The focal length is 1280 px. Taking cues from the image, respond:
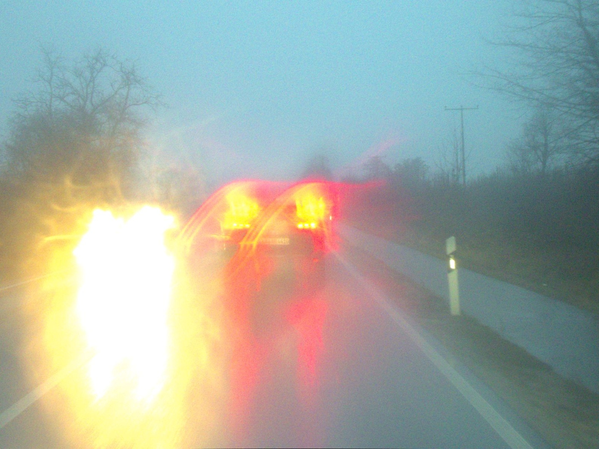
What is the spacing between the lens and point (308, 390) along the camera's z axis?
20708 mm

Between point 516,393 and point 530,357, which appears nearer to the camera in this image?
point 516,393

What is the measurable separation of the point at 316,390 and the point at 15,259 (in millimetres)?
23065

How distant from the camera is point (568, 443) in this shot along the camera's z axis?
8735 millimetres

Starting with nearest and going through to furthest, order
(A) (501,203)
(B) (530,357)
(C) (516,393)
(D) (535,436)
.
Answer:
(D) (535,436), (C) (516,393), (B) (530,357), (A) (501,203)

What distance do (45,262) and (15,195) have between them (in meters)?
4.82

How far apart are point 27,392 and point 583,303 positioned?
1406cm

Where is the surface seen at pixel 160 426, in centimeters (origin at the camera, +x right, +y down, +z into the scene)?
(-93, 134, 858)

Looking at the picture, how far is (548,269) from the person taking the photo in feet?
96.4

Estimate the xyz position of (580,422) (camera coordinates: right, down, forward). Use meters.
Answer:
(2.07, 1.45, 9.47)

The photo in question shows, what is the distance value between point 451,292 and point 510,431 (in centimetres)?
845

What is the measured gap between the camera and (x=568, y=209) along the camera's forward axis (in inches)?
2245

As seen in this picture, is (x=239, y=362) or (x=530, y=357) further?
(x=239, y=362)

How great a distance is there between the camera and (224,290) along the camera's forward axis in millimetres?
20879

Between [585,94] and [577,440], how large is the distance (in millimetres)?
34249

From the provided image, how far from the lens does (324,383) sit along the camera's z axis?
2089 centimetres

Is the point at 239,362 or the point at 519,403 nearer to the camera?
the point at 519,403

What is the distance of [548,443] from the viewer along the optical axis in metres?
8.61

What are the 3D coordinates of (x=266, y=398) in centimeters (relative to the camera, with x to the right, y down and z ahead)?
(-53, 279, 2073)

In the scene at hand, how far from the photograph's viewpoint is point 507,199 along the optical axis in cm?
4129

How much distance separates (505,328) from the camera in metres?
16.7

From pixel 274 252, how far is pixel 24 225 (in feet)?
79.4

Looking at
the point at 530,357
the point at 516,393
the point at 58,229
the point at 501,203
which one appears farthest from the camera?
the point at 58,229
